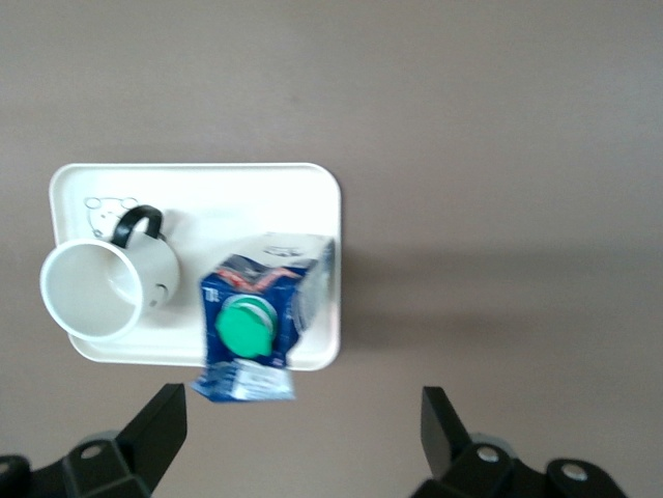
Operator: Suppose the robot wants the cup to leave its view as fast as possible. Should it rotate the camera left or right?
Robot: right
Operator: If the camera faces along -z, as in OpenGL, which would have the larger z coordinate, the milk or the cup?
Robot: the milk
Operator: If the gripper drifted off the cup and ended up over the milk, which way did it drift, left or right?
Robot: right
